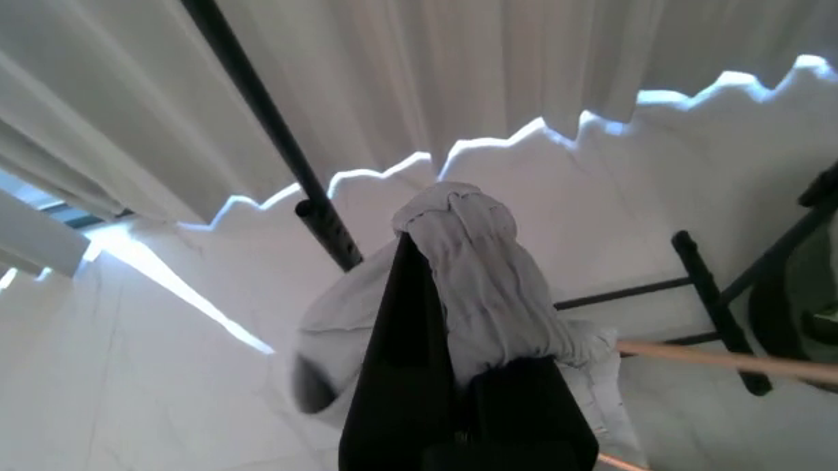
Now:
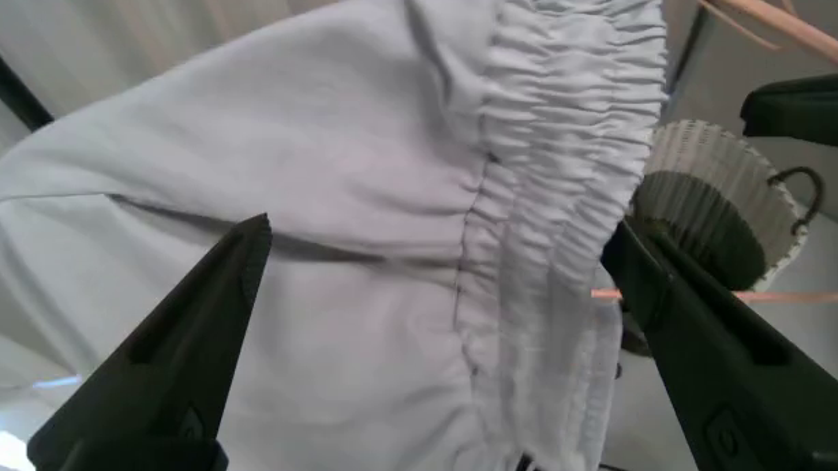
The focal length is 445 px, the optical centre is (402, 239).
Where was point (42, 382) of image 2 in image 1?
[182, 223]
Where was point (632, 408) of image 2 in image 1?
[768, 435]
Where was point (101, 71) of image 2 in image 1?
out of view
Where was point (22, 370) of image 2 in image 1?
[167, 209]
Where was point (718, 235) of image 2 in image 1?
out of view
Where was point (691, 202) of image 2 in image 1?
out of view
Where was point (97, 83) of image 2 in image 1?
out of view
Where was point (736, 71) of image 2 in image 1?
out of view
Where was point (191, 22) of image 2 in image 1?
out of view
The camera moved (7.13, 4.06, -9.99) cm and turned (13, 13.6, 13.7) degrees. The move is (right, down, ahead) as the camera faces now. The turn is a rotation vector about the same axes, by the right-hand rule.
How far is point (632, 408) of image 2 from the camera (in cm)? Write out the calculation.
In image 1: (768, 435)
Lens distortion: small
Corrected for the turn = (768, 435) rotated by (-13, -13.6, -13.7) degrees = (686, 445)
Parallax in x = 686 − 632 = 54 px
Pixels from centre = 686 − 402 = 284 px
Depth = (focal length × move right − pixels from centre × move ahead) ÷ parallax = (445 × 7.13 − 284 × (-9.99)) ÷ 54 = (3172.85 − (-2837.16)) ÷ 54 = 6010.01 ÷ 54 = 111.3 cm
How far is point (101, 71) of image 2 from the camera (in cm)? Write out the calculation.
In image 1: out of view, so can't triangulate
Depth ≈ 91.2 cm
